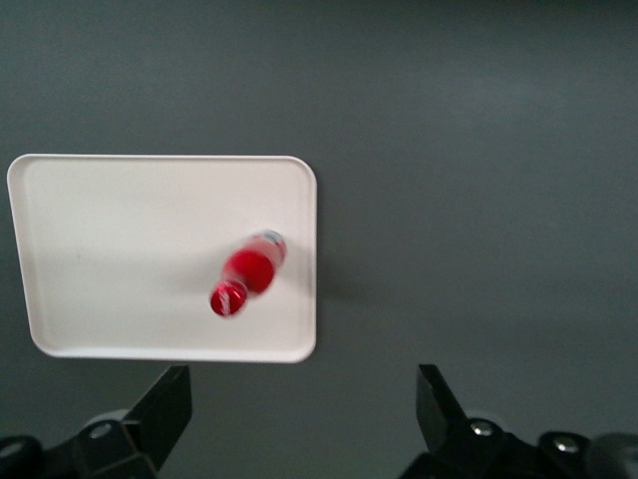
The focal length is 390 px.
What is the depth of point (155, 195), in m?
0.482
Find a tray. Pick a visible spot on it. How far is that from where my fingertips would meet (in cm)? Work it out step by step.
Where the fingertips would meet: at (299, 372), depth ≈ 15.5 cm
Tray: at (120, 229), depth ≈ 49.1 cm
Forward = object depth - fingertip depth = 49.1 - 15.5 = 33.6 cm
Right of the fingertips ≈ -25.2 cm
Down from the fingertips ≈ -6.7 cm
Total distance = √(forward² + right² + down²) = √(33.6² + (-25.2)² + (-6.7)²) = 42.5 cm
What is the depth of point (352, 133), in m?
0.466
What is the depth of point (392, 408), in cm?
53.5
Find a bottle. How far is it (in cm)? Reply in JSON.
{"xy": [249, 271], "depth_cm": 35.9}
